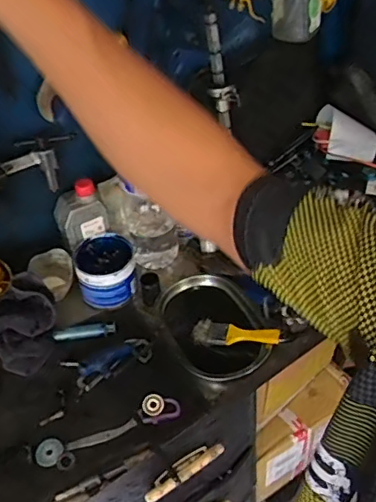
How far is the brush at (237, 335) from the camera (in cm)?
84.4
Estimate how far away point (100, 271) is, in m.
0.885
